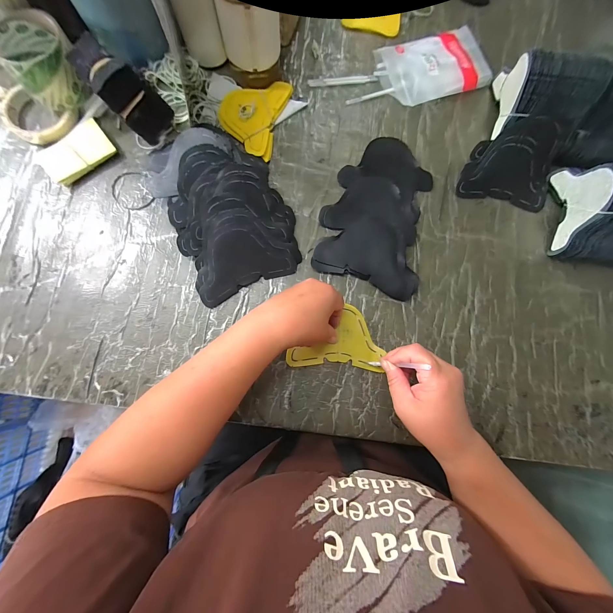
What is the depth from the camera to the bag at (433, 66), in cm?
42.7
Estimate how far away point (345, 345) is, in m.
0.352
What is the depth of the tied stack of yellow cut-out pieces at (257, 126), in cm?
40.5
